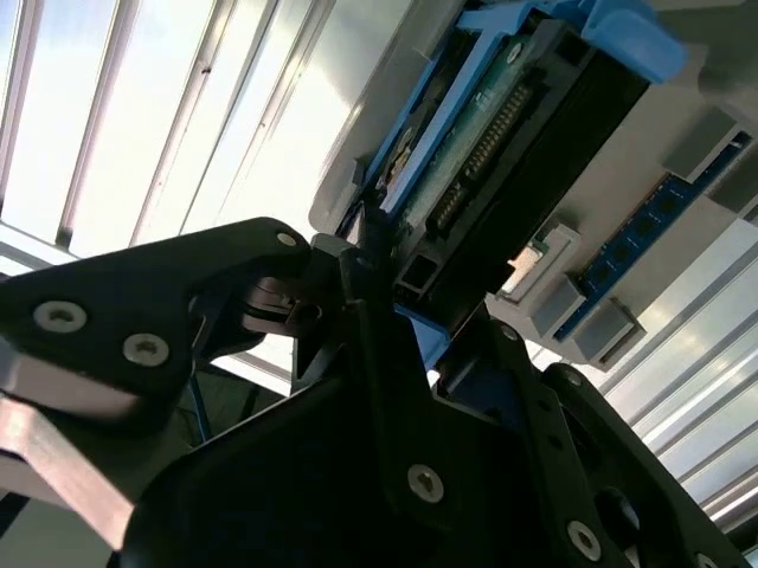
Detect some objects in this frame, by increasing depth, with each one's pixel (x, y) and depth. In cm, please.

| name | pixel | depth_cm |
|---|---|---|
| blue plastic bracket | [629, 31] | 9.0 |
| blue plastic bracket | [432, 340] | 12.5 |
| blue RAM module | [673, 194] | 24.2 |

